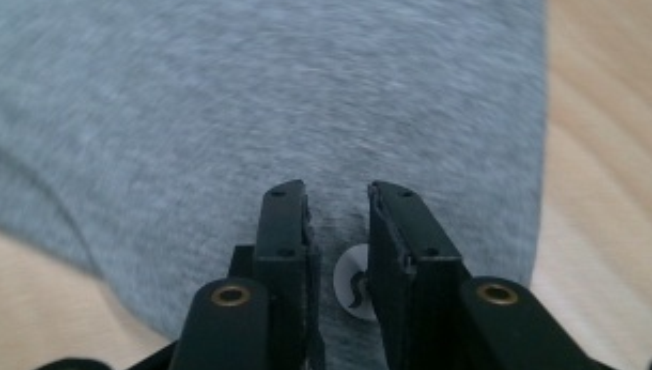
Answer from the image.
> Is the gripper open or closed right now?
Partly open, with a gap between the jaws.
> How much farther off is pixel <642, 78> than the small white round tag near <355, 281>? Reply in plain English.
Pixel <642, 78> is farther by 48 millimetres.
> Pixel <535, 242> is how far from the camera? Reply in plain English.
Depth: 122 millimetres.
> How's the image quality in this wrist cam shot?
It's fairly soft and blurry, with dim but usable lighting.
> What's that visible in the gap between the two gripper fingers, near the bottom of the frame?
It's a small round whitish disc with a dark curved mark on it, partly hidden by the right finger.
